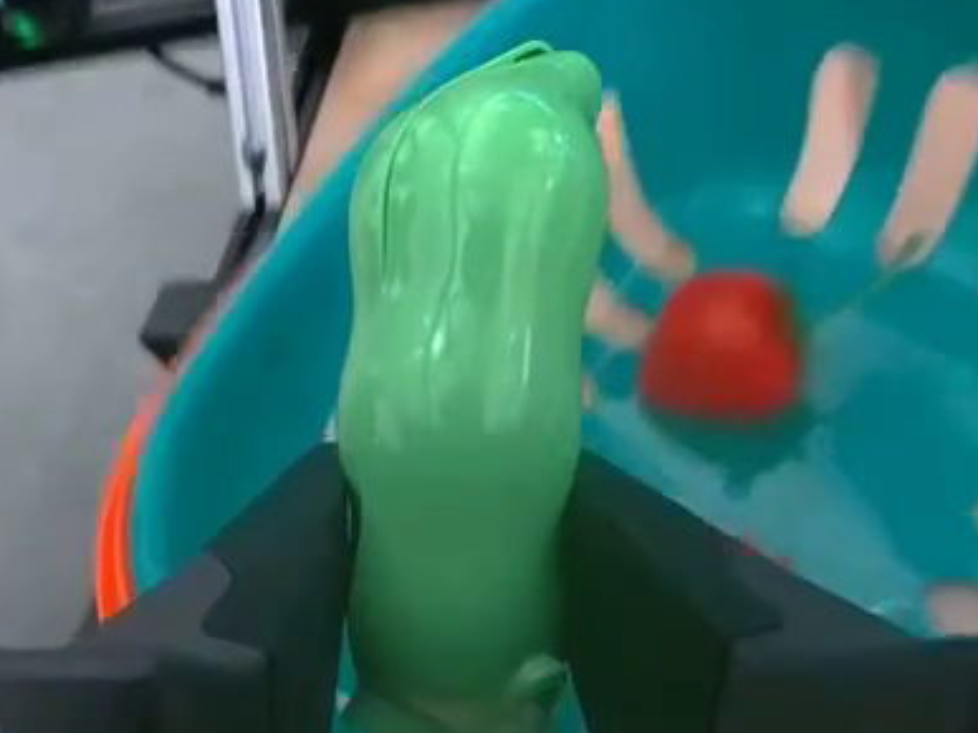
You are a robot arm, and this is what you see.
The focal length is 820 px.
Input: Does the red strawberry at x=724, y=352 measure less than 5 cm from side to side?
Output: yes
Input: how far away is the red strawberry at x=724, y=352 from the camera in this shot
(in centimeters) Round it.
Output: 20 cm
